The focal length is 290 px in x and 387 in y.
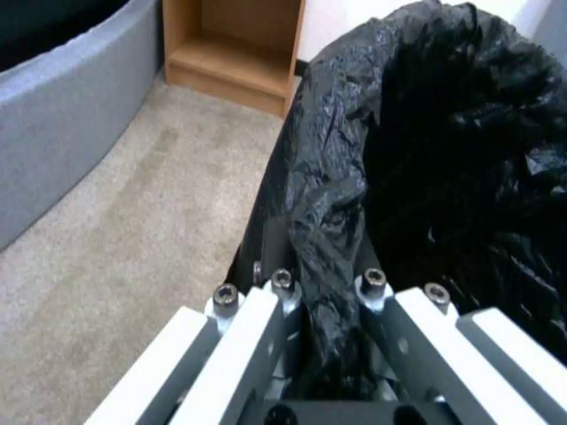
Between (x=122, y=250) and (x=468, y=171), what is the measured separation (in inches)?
20.85

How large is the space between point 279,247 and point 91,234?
1.792 ft

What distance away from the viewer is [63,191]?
1.807ft

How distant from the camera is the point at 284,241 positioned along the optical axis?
10.1 cm

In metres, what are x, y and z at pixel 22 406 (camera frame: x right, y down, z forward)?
(-0.324, 0.181, 0.353)

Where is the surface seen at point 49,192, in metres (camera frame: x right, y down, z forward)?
(-0.430, -0.026, 0.521)

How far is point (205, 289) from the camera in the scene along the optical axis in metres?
0.503

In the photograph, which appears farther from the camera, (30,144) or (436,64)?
(30,144)

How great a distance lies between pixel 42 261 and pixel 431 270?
1.872 ft

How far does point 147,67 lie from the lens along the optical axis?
2.648 ft

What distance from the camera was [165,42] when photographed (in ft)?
2.779

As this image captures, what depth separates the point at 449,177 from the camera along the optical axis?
209mm

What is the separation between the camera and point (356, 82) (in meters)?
0.119

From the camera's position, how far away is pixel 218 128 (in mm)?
821

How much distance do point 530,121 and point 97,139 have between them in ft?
2.320

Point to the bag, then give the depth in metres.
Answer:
[443,147], 0.199 metres

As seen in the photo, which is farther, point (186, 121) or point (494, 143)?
point (186, 121)

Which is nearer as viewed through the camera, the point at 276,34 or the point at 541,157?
the point at 541,157
